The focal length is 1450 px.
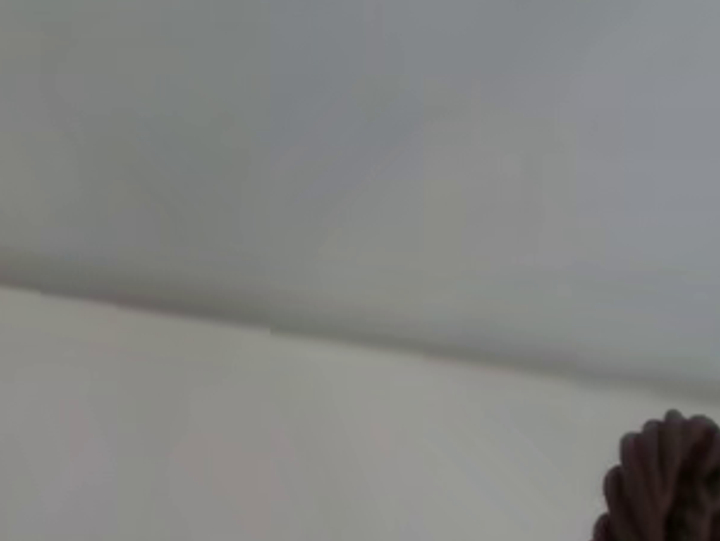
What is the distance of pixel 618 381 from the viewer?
2.213 ft

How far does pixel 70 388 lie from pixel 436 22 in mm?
156

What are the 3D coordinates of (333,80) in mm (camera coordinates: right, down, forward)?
(-8, -57, 445)

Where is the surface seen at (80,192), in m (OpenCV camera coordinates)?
(-0.085, -0.024, 0.442)

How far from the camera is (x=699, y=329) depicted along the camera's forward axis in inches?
26.11

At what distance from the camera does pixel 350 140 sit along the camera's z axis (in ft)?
1.544

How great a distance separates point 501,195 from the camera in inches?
20.76

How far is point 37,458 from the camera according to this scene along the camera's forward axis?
1.361ft

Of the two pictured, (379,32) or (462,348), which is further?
(462,348)

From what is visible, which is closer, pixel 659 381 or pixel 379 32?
pixel 379 32

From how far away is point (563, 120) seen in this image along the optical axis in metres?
0.504

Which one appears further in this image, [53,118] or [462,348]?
[462,348]

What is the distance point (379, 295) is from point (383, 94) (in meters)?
0.113

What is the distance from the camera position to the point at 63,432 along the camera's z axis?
428mm

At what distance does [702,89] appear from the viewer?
51.8 cm

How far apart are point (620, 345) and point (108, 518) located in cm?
30.6

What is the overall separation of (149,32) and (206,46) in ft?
0.063

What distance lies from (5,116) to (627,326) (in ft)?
1.075

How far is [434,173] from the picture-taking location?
1.648 ft

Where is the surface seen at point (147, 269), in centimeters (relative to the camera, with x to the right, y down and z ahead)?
(-7.1, -0.1, 48.6)

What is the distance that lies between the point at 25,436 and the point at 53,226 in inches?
2.78
